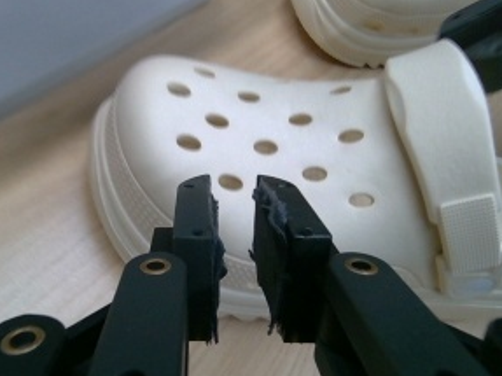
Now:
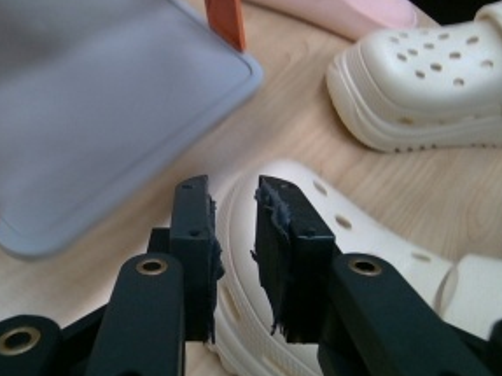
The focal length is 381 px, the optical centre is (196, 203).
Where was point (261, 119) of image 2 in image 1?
[214, 26]
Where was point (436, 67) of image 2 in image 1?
out of view
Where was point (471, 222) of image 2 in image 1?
hidden
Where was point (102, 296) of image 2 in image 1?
[8, 186]
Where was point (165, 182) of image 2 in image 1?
[95, 78]
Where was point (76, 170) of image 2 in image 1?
out of view
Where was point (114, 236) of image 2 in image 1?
[29, 127]
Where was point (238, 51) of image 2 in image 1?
out of view
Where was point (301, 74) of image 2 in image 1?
out of view
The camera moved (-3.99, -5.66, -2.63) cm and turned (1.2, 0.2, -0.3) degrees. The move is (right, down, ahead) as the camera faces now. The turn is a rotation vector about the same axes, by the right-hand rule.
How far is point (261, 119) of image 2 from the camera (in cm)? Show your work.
Same point in image 1: (214, 26)
Lens distortion: small
Corrected for the turn = (214, 26) rotated by (-1.2, -0.2, 0.3) degrees = (213, 36)
Shift in y = 36 - 119 = -83 px
Pixels from centre = 36 - 203 = -167 px
Depth = (focal length * move down - pixels from centre * move ahead) / shift = (381 * (-5.66) - (-167) * (-2.63)) / (-83) = (-2156.46 - 439.21) / (-83) = -2595.67 / (-83) = 31.3 cm
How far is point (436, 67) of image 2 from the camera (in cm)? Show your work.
Same point in image 1: out of view, so can't triangulate
Estimated depth: about 29.6 cm
